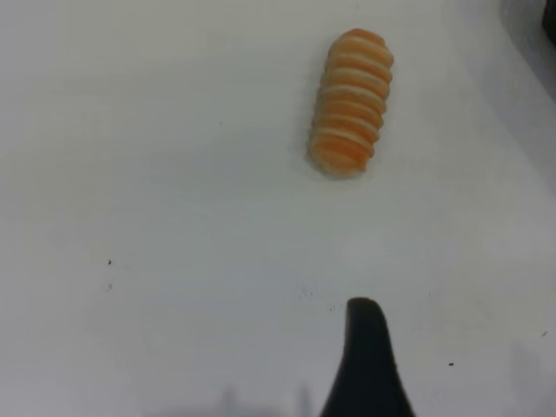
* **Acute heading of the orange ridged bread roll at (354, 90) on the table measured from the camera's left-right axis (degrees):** 77
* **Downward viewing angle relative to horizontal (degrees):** 69
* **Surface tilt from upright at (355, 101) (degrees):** 85
